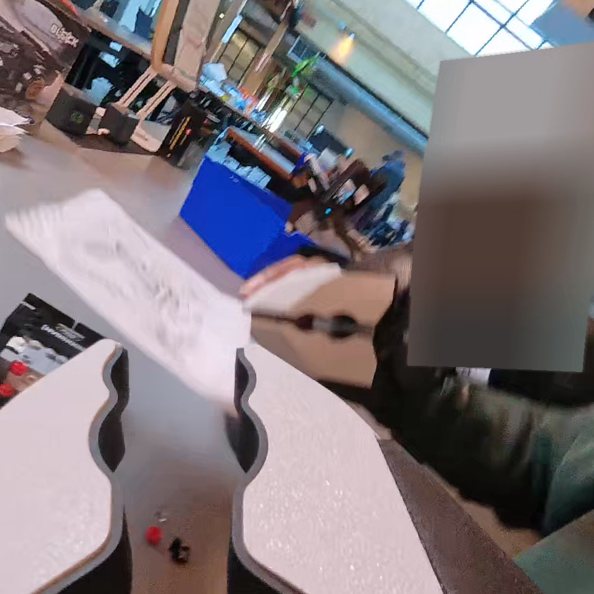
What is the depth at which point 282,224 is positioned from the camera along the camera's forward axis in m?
0.721

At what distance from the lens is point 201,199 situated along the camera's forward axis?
811 mm

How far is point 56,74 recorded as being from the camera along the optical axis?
1.956 feet

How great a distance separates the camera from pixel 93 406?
0.299 ft

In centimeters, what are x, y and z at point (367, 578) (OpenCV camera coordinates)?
(0.9, 3.8, 6.7)

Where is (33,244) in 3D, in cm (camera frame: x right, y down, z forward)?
(-21.5, -4.3, 38.2)

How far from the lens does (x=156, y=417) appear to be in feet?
1.010

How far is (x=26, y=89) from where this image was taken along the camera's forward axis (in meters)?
0.583

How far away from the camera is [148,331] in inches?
15.72

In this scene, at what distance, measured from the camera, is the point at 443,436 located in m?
0.414

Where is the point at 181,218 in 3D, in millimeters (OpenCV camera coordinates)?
(-197, -124, 823)

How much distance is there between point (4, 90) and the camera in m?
0.564
